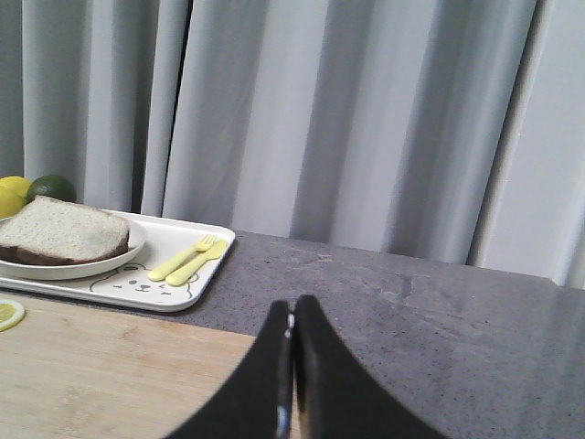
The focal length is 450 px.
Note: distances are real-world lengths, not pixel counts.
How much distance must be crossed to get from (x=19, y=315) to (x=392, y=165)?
54.3cm

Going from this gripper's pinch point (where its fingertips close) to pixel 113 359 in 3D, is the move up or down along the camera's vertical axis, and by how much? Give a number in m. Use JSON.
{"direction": "down", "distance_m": 0.093}

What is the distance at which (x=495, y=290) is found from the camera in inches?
25.95

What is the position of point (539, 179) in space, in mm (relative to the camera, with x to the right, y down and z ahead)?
(379, -44, 687)

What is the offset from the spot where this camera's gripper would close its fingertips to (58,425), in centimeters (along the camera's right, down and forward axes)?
(-15.9, 11.3, 18.8)

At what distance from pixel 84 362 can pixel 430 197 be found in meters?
0.583

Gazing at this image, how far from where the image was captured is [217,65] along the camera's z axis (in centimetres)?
70.9

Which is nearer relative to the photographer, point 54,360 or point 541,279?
point 54,360

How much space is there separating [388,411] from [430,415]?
1.197ft

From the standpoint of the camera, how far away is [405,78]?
2.270 ft

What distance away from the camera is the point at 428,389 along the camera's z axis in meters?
0.418

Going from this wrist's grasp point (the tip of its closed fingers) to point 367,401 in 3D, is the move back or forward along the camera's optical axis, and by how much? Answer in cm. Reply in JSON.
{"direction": "back", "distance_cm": 4.7}

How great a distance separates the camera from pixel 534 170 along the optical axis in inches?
26.93

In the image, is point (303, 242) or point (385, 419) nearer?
point (385, 419)

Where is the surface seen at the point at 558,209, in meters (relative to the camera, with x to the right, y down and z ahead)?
(0.413, 0.001, 0.698)

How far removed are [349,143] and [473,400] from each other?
1.455 ft

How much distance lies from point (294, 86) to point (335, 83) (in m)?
0.065

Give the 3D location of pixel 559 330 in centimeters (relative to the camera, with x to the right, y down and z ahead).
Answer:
(33.6, 15.1, 56.5)

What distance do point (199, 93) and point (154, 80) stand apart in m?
0.072

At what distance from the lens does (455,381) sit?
17.10 inches

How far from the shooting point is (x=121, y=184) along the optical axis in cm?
76.3

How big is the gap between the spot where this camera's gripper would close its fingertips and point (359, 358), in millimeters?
361

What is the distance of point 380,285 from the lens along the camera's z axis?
2.043 ft

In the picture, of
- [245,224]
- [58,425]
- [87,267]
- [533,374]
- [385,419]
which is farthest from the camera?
[245,224]

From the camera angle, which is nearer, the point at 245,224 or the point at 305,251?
the point at 305,251

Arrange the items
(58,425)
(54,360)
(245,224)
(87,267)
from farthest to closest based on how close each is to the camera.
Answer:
(245,224) > (87,267) > (54,360) > (58,425)

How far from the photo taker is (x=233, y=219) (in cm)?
80.2
